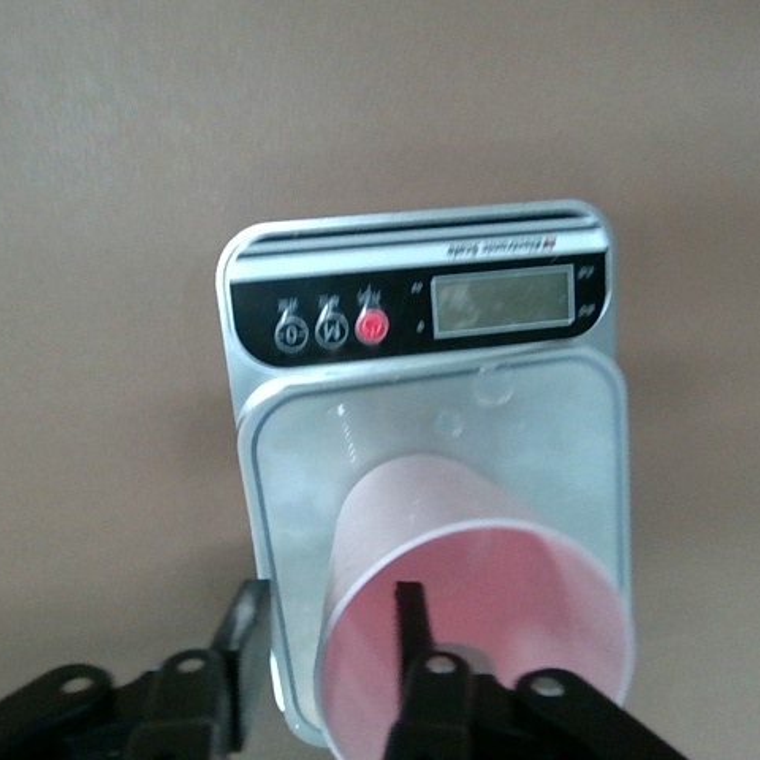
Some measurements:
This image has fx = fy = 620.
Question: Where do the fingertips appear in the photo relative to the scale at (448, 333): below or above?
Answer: below

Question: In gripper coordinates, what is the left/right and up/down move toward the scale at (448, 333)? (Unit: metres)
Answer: 0.038 m to the right, 0.076 m up

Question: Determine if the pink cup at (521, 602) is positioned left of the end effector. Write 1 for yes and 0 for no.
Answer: 0

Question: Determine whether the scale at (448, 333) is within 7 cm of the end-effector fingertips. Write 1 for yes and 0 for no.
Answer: 0

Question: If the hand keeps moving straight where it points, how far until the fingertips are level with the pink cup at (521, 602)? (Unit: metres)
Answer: 0.031 m

